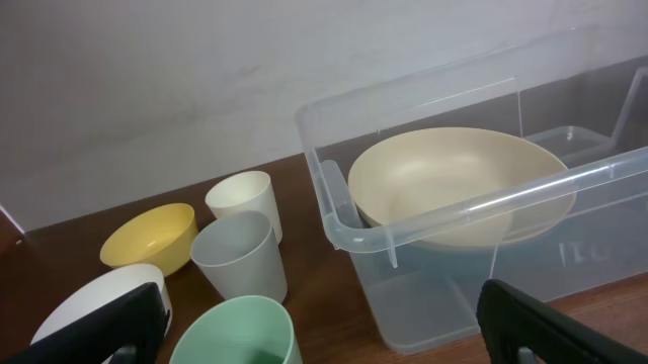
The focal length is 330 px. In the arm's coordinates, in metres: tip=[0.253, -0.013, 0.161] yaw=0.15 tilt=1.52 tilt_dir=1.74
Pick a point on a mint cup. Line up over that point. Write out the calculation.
Mint cup: at (238, 334)
Going straight down, the gripper lands: below the image
Error right in the image: about -0.091 m
Error up in the image: about 0.083 m
Image right, in the arm's axes = (cos(yaw), sin(yaw)) = (cos(0.15), sin(0.15)) = (0.989, 0.149)
Image up, in the arm's axes = (-sin(yaw), cos(yaw)) = (-0.149, 0.989)
Move = error right * image right + error up * image up = -0.091 * (0.989, 0.149) + 0.083 * (-0.149, 0.989) = (-0.102, 0.069) m
Goal = tip + move = (0.253, -0.013) + (-0.102, 0.069) = (0.151, 0.056) m
Distance to move = sqrt((-0.102)^2 + 0.069^2) = 0.123 m
Lined up before the move (within 0.02 m)? 0.123 >= 0.02, so no
